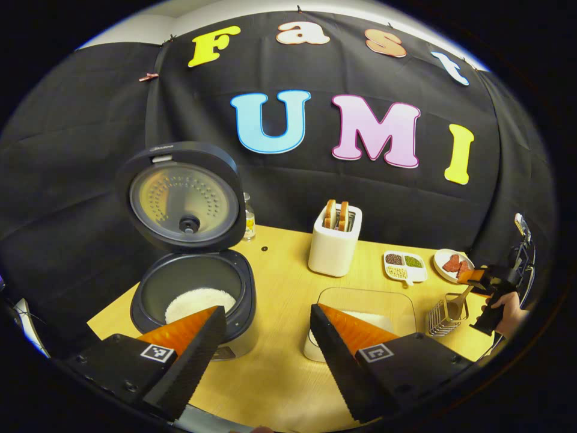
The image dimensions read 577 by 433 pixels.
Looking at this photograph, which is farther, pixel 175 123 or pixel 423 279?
pixel 175 123

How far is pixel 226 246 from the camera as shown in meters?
0.38

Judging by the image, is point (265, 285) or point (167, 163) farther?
point (265, 285)

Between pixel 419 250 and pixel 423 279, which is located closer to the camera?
pixel 423 279

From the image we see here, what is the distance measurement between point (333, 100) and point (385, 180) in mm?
402

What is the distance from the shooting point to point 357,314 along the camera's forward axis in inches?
14.96

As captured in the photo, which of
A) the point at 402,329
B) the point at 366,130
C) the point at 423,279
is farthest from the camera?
the point at 366,130

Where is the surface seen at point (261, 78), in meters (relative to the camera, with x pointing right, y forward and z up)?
(-0.089, 0.592, 0.649)

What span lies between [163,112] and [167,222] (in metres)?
0.83

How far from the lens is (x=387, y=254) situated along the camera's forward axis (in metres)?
0.61

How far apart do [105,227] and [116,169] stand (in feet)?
1.01

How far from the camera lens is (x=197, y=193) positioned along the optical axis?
0.970 ft

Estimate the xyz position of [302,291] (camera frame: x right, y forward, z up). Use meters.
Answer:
(0.041, 0.476, -0.225)

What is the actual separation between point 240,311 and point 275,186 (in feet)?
2.06

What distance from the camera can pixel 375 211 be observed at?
738 millimetres

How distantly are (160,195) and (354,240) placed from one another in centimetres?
45.4

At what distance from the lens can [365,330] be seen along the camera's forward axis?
0.301 feet

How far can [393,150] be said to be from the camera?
620mm

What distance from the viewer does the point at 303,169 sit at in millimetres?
741

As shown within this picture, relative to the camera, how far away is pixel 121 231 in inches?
25.91

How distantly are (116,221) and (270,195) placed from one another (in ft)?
2.49

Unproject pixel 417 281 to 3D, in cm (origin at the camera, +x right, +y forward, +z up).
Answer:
(41.2, 47.1, -22.4)

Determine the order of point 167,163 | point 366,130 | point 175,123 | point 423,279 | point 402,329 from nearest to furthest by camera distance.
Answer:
1. point 167,163
2. point 402,329
3. point 423,279
4. point 366,130
5. point 175,123
